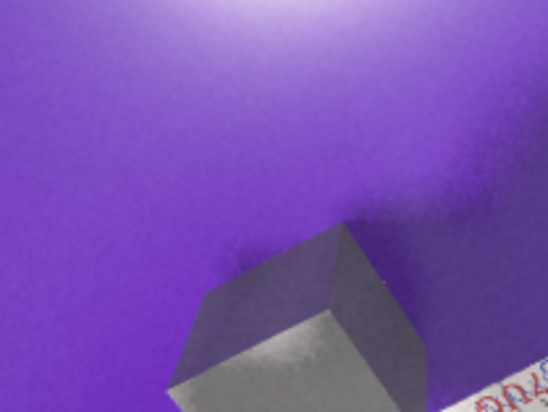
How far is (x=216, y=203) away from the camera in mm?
150

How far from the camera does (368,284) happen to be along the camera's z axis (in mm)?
145

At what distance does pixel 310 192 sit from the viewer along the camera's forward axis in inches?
5.81

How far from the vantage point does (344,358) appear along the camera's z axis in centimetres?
12.8

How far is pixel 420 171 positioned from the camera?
0.144 m

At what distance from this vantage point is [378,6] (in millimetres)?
134

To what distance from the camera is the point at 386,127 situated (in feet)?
0.463

